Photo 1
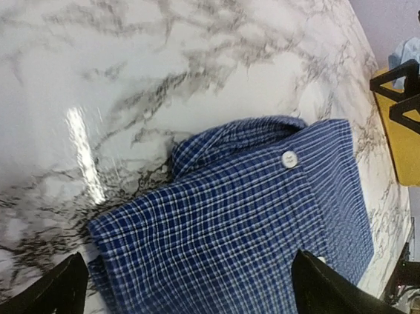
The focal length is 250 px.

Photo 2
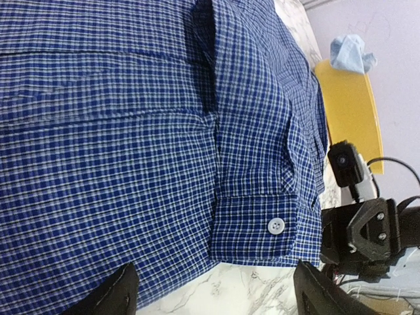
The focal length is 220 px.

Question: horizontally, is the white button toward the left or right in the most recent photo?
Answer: Right

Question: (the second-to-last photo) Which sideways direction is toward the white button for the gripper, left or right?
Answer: Right

